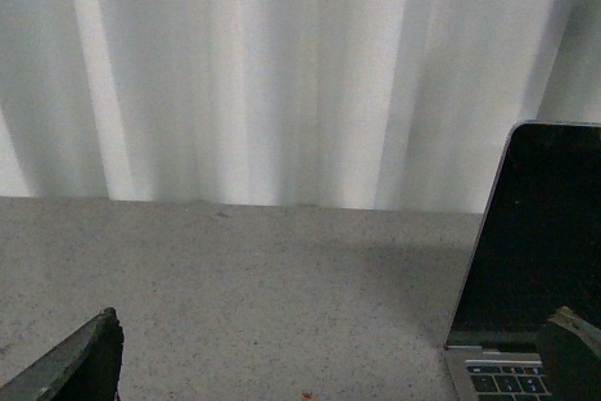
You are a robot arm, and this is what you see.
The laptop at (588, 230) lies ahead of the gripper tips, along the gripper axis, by 9.2 inches.
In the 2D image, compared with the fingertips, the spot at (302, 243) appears higher.
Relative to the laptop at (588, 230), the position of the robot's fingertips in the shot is lower.
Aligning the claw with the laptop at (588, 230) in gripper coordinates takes 8.3 inches right and 4.7 inches down.
